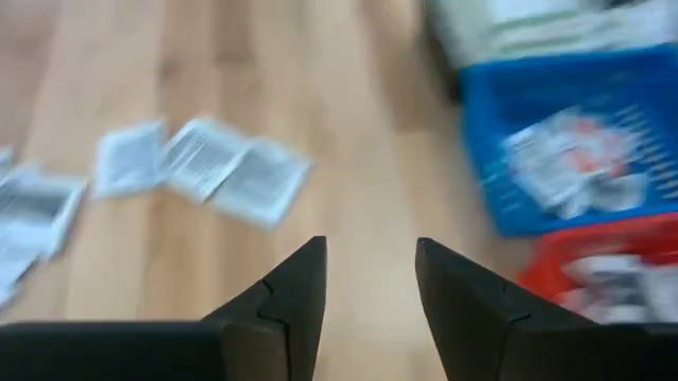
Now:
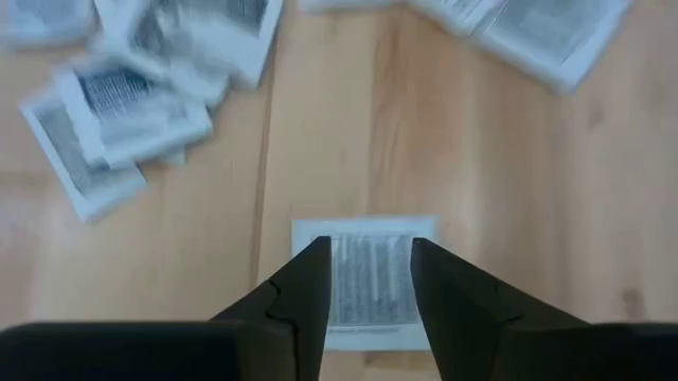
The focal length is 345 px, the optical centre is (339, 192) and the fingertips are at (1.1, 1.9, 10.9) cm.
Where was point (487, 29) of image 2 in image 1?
[220, 194]
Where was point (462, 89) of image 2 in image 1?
[203, 237]
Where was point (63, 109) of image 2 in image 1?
out of view
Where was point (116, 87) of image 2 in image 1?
out of view
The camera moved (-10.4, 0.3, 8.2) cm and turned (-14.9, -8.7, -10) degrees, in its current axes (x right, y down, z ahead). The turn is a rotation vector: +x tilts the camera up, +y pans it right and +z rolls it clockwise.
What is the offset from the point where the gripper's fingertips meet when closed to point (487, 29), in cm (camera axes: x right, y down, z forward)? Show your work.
Same point in image 1: (220, 194)
Lens distortion: small
With the camera's turn undone = (220, 194) rotated by (14.9, 8.7, 10) degrees = (282, 88)
Parallax in x = 282 - 487 = -205 px
Pixels from centre = 282 - 339 = -57 px
Depth = (focal length * move right - pixels from centre * move ahead) / parallax = (345 * (-10.4) - (-57) * 8.2) / (-205) = (-3588 - (-467.4)) / (-205) = -3120.6 / (-205) = 15.2 cm
Right of the camera = (x - centre x) * depth / focal length = (487 - 339) * 15.2 / 345 = 6.5 cm
Down from the camera = (y - centre y) * depth / focal length = (29 - 192) * 15.2 / 345 = -7.2 cm
Offset = (right, down, depth) - fingertips = (6.5, -7.2, 15.2) - (1.1, 1.9, 10.9) = (5.4, -9.1, 4.3) cm
If I closed now, would that point be between the fingertips? no
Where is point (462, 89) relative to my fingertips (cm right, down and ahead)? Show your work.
Same point in image 1: (203, 237)
Lens distortion: small
With the camera's turn undone = (203, 237) rotated by (14.9, 8.7, 10) degrees = (262, 128)
Parallax in x = 262 - 462 = -200 px
Pixels from centre = 262 - 339 = -77 px
Depth = (focal length * move right - pixels from centre * move ahead) / parallax = (345 * (-10.4) - (-77) * 8.2) / (-200) = (-3588 - (-631.4)) / (-200) = -2956.6 / (-200) = 14.8 cm
Right of the camera = (x - centre x) * depth / focal length = (462 - 339) * 14.8 / 345 = 5.3 cm
Down from the camera = (y - centre y) * depth / focal length = (89 - 192) * 14.8 / 345 = -4.4 cm
Offset = (right, down, depth) - fingertips = (5.3, -4.4, 14.8) - (1.1, 1.9, 10.9) = (4.2, -6.3, 3.9) cm
If I closed now, would that point be between the fingertips? no
